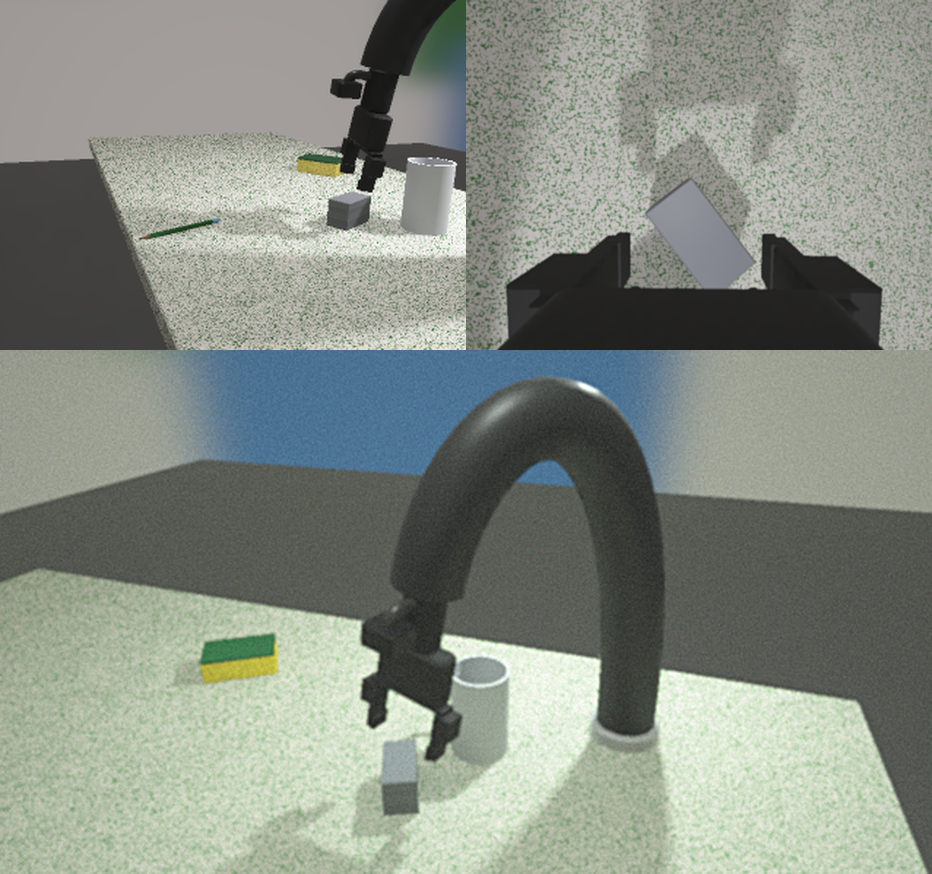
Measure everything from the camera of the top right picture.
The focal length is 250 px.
Euclidean distance pixel column 543, row 148 to the block at pixel column 700, row 236 ... 14.4 centimetres
the block at pixel column 700, row 236 range from camera ... 16.7 centimetres
sensor-to-pixel column 543, row 148 distance ... 20.1 centimetres
camera-to-pixel column 804, row 178 distance ... 22.9 centimetres
shallower of pixel column 487, row 269 and pixel column 828, row 69 ... Pixel column 487, row 269
depth at pixel column 764, row 132 ... 22.6 centimetres
lens-to-pixel column 691, row 113 distance ... 21.8 centimetres
pixel column 754, row 133 depth from viewpoint ... 22.5 centimetres
